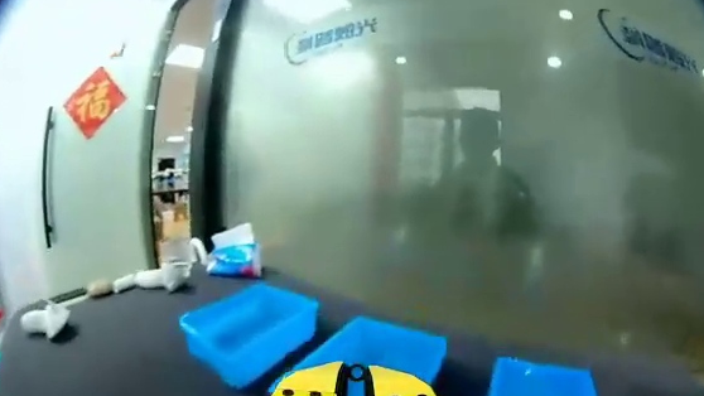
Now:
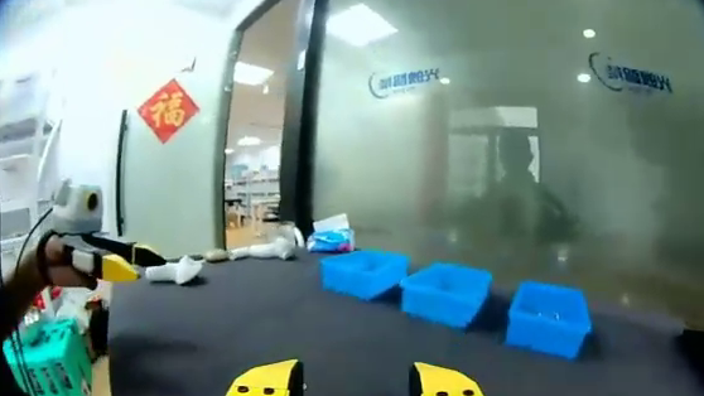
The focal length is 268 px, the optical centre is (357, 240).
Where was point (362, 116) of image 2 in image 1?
[276, 92]
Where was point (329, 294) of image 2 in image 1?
[196, 368]
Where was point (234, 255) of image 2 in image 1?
[117, 287]
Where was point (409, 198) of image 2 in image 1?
[330, 203]
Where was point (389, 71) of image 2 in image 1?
[312, 30]
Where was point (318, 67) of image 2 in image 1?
[238, 38]
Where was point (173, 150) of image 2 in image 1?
[98, 146]
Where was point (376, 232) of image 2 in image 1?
[291, 247]
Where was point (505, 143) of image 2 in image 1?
[474, 120]
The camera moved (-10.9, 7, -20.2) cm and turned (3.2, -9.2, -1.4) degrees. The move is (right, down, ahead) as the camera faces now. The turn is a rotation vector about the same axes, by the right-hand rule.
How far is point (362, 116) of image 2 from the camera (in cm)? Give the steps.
Same point in image 1: (276, 92)
Lens distortion: too large to triangulate
Estimated depth ≈ 78.4 cm
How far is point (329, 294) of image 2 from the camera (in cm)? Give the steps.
Same point in image 1: (196, 368)
Lens distortion: too large to triangulate
Estimated depth ≈ 48.1 cm
